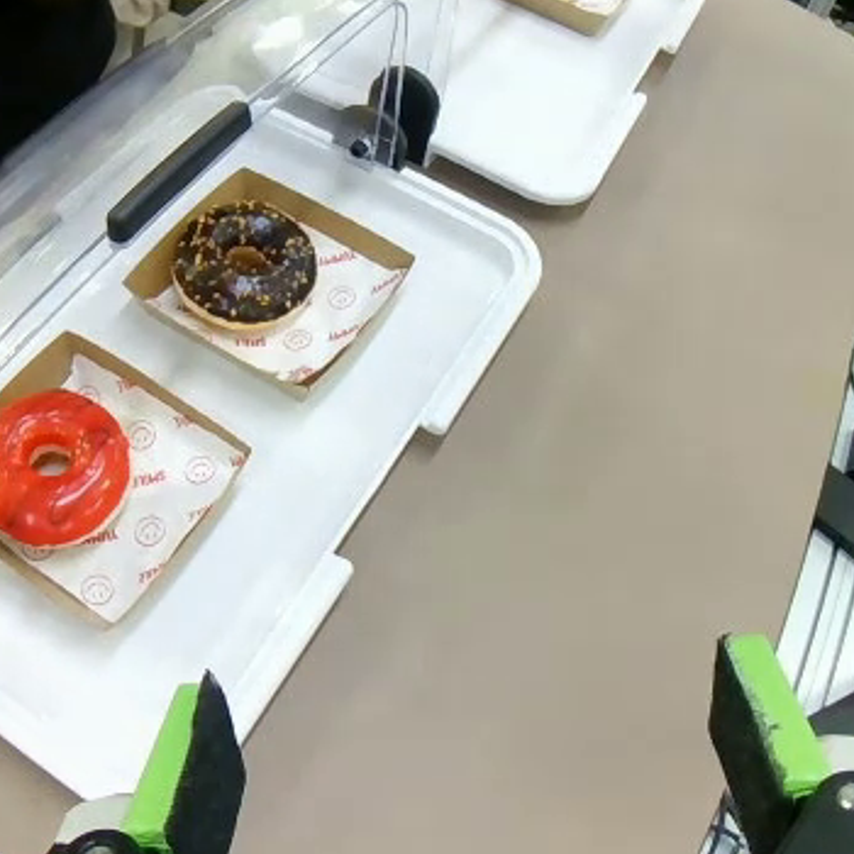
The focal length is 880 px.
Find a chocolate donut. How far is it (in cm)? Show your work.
Pixel: (242, 272)
Edge pixels: (174, 265), (315, 265)
Apparent span = 315 - 174 = 141 px
True span ≈ 9.1 cm
Distance = focal length * true span / apparent span = 880 * 9.1 / 141 = 56.8 cm
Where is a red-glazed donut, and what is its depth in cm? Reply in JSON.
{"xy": [42, 506], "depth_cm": 44.2}
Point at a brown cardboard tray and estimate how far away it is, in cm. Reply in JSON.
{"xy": [145, 284], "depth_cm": 53.8}
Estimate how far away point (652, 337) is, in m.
0.609
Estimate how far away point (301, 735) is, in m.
0.442
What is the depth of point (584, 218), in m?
0.657
